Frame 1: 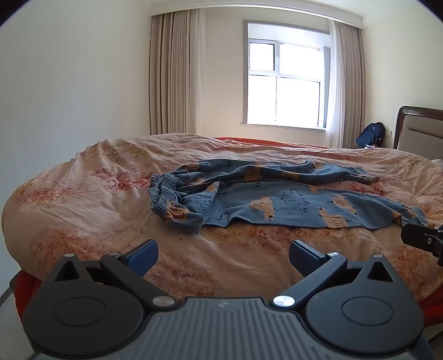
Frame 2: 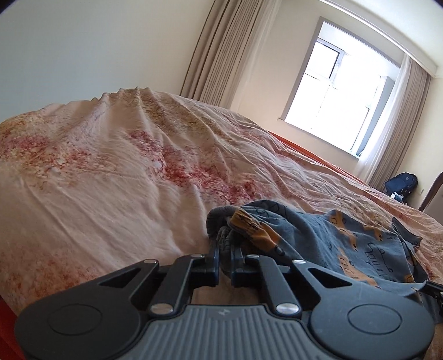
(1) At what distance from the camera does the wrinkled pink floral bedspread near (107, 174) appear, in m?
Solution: 0.217
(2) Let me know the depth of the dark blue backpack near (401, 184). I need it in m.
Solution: 1.888
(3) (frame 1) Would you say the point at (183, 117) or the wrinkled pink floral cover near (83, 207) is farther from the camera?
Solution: point at (183, 117)
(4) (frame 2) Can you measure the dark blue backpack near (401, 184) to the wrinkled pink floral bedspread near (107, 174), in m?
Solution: 2.826
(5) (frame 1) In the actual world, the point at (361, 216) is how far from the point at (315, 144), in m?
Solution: 2.902
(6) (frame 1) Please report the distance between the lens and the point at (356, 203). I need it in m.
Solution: 0.357
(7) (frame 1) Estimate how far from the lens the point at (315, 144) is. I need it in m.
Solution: 2.874
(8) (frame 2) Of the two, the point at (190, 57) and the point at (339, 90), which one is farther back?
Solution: point at (339, 90)
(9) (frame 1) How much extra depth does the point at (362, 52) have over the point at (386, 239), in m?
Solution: 1.743
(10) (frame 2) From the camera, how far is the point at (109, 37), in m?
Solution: 1.088
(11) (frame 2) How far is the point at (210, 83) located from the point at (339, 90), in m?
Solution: 2.042
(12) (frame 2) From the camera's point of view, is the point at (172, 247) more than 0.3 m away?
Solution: No.
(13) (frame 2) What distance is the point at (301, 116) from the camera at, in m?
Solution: 2.977
